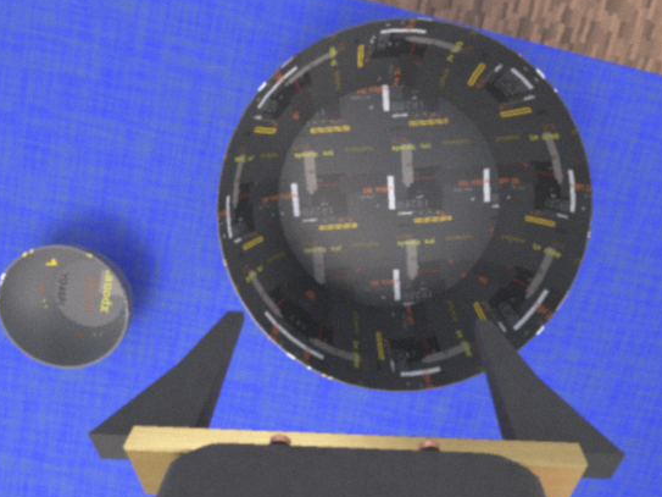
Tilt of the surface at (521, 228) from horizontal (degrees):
70
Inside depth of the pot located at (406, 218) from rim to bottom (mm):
102
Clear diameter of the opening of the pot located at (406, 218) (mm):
241
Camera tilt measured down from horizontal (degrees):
77
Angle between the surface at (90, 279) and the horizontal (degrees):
0
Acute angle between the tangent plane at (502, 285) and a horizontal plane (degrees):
75
